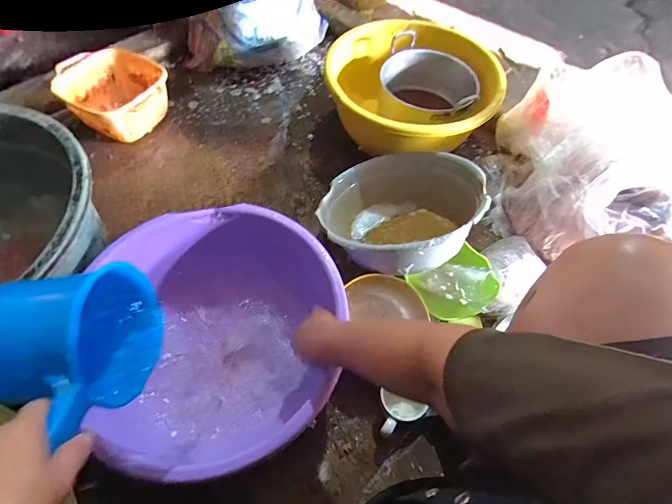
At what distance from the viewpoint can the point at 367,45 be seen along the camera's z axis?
1.002m

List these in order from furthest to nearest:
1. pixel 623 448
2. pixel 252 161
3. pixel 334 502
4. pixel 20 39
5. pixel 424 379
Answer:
1. pixel 20 39
2. pixel 252 161
3. pixel 334 502
4. pixel 424 379
5. pixel 623 448

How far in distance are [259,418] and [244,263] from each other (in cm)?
28.1

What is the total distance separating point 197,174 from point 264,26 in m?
0.479

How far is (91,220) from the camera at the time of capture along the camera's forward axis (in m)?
0.666

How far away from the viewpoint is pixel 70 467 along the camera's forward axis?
25.4 centimetres

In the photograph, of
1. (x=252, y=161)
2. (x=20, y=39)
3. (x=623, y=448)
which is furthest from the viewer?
(x=20, y=39)

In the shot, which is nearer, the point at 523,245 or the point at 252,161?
the point at 523,245

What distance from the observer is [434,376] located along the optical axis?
0.334 m

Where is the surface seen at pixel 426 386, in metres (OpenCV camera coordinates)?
(0.085, 0.125, 0.351)

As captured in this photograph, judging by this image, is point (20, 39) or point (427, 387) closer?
point (427, 387)

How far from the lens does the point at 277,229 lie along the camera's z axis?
67.4cm

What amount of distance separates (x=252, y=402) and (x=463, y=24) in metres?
1.449

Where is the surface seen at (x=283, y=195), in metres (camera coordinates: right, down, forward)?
(-0.130, -0.140, 0.927)

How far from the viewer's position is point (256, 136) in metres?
1.032

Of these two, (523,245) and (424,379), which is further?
(523,245)

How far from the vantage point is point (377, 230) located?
2.829ft

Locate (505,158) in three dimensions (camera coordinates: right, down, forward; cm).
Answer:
(41.6, -23.1, 92.5)

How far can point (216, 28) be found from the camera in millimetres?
1041

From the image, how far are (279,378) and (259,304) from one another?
0.143m

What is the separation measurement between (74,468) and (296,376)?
1.427 feet

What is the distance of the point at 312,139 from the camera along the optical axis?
102.0 centimetres

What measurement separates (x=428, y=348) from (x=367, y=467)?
0.416 meters
